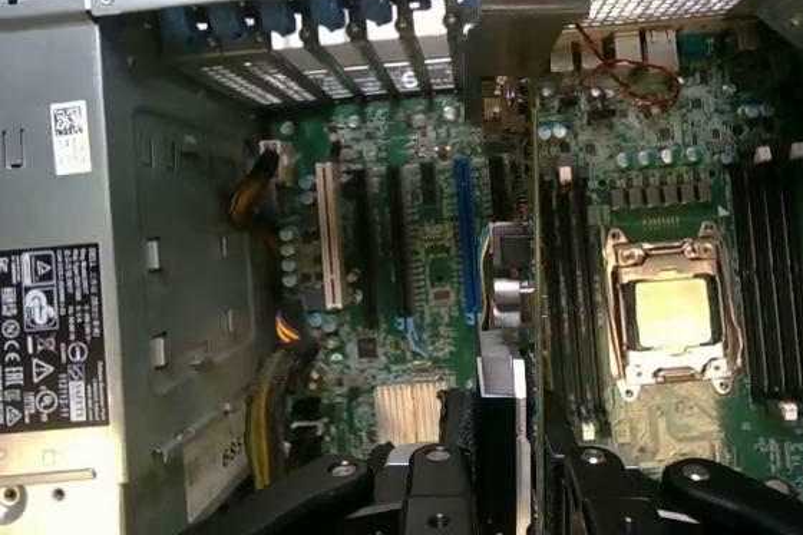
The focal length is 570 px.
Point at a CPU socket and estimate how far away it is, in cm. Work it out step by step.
Position in the image: (674, 326)
Opposite edges: (669, 242), (677, 381)
Span in the image = √((677 - 669)² + (381 - 242)²) = 139 px
True span ≈ 8.2 cm
Depth = focal length × true span / span in the image = 570 × 8.2 / 139 = 33.6 cm
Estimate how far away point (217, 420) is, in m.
0.266
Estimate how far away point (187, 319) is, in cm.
24.7
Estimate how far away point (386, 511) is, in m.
0.088
